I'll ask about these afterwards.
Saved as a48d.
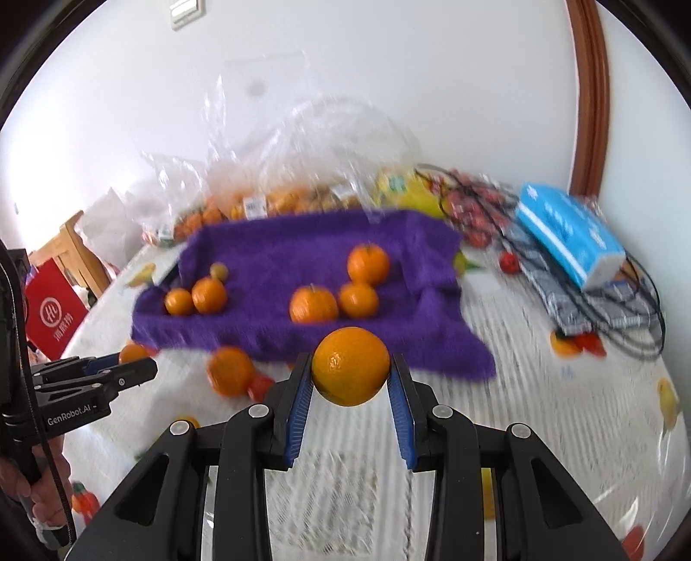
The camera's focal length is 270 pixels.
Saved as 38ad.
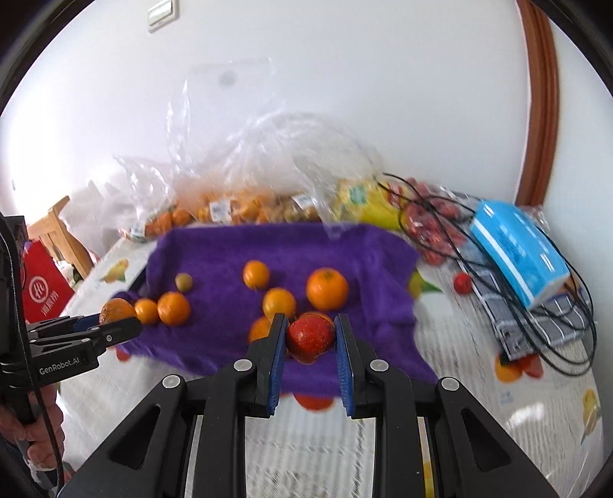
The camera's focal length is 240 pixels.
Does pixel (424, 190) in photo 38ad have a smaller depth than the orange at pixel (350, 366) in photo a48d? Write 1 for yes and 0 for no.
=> 0
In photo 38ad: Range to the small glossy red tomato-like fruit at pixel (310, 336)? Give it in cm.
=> 10.5
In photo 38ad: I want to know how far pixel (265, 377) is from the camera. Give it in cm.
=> 7.3
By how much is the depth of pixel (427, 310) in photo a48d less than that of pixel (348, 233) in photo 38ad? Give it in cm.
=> 9.9
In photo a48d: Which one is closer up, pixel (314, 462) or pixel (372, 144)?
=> pixel (314, 462)
